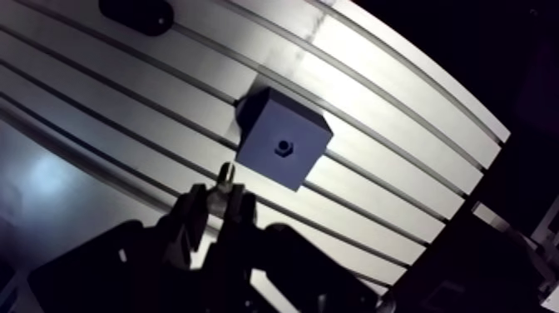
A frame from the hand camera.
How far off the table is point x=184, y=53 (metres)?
Point x=184, y=53 is 0.00 m above the table.
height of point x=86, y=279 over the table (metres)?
Relative to the table, the height of point x=86, y=279 is 0.29 m.
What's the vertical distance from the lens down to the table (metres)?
The camera is 0.37 m above the table.
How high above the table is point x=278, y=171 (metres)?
Point x=278, y=171 is 0.07 m above the table.
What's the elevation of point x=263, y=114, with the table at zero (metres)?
Point x=263, y=114 is 0.07 m above the table.
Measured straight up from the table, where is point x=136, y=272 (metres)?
Measured up from the table, point x=136, y=272 is at 0.30 m.
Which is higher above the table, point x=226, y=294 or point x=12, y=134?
The one that's higher is point x=226, y=294.
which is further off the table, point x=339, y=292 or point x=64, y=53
Of point x=339, y=292 and point x=64, y=53, point x=339, y=292 is higher.
